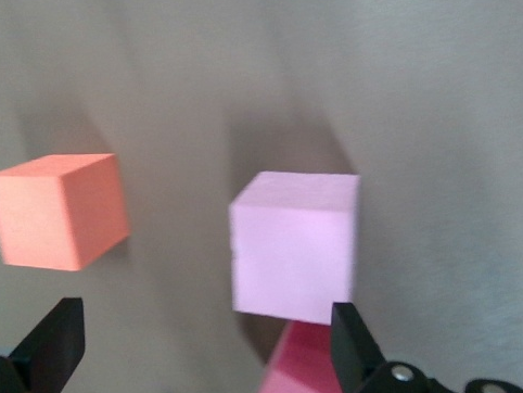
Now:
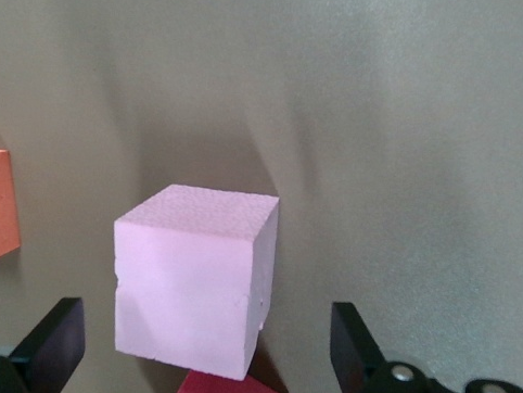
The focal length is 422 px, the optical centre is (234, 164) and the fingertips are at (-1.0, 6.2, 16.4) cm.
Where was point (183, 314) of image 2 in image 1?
[294, 276]
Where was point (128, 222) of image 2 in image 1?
[241, 204]
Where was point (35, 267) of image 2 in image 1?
[144, 251]
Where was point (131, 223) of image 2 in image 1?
[244, 205]
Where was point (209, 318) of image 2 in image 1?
[315, 277]
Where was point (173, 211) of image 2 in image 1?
[273, 193]
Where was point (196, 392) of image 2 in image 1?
[299, 344]
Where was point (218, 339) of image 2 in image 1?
[324, 294]
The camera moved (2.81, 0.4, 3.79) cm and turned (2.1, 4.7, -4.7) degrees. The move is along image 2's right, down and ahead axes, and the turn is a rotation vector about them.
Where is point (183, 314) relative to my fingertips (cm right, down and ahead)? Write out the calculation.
In image 1: (294, 276)
Lens distortion: small
Corrected for the turn = (294, 276) rotated by (-2.1, -4.7, 4.7) degrees = (249, 295)
Disparity in x = 249 − 183 = 66 px
Pixels from centre = 249 − 234 = 15 px
Depth = (focal length × move right − pixels from centre × move ahead) ÷ disparity = (422 × 2.81 − 15 × 3.79) ÷ 66 = (1185.82 − 56.85) ÷ 66 = 1128.97 ÷ 66 = 17.1 cm
Right of the camera = (x − centre x) × depth ÷ focal length = (183 − 234) × 17.1 ÷ 422 = -2.1 cm
Down from the camera = (y − centre y) × depth ÷ focal length = (314 − 164) × 17.1 ÷ 422 = 6.1 cm
From the fingertips = (right, down, depth) − fingertips = (-2.1, 6.1, 17.1) − (-1.0, 6.2, 16.4) = (-1.1, -0.1, 0.7) cm
Between the fingers? maybe
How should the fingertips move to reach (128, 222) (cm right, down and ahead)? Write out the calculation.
In image 1: (241, 204)
Lens distortion: small
Corrected for the turn = (241, 204) rotated by (-2.1, -4.7, 4.7) degrees = (202, 219)
Disparity in x = 202 − 128 = 74 px
Pixels from centre = 202 − 234 = -32 px
Depth = (focal length × move right − pixels from centre × move ahead) ÷ disparity = (422 × 2.81 − (-32) × 3.79) ÷ 74 = (1185.82 − (-121.28)) ÷ 74 = 1307.1 ÷ 74 = 17.7 cm
Right of the camera = (x − centre x) × depth ÷ focal length = (128 − 234) × 17.7 ÷ 422 = -4.4 cm
Down from the camera = (y − centre y) × depth ÷ focal length = (222 − 164) × 17.7 ÷ 422 = 2.4 cm
From the fingertips = (right, down, depth) − fingertips = (-4.4, 2.4, 17.7) − (-1.0, 6.2, 16.4) = (-3.4, -3.8, 1.3) cm
Between the fingers? no
